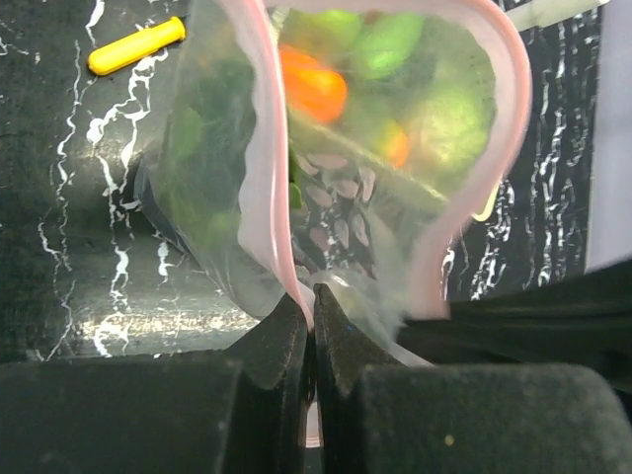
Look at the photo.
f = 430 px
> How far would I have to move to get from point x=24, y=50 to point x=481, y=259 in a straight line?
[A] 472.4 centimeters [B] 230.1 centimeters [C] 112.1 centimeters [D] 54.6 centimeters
D
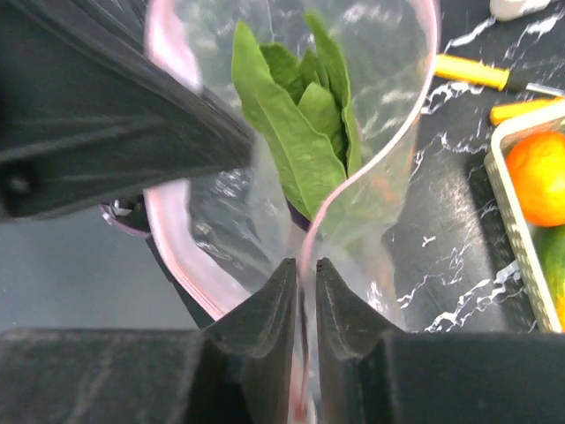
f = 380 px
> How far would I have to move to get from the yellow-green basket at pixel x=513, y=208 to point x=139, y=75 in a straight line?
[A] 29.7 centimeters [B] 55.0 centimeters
A
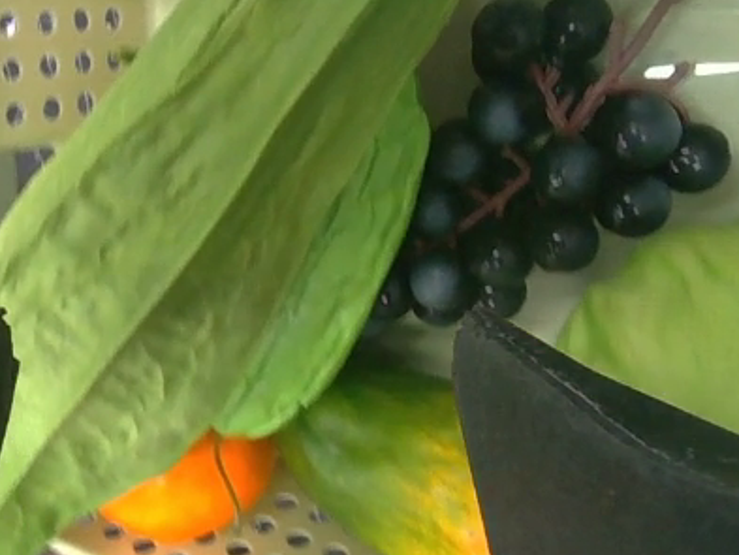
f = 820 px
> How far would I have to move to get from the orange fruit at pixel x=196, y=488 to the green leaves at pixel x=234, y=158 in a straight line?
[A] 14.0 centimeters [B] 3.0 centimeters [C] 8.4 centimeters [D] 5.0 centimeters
A
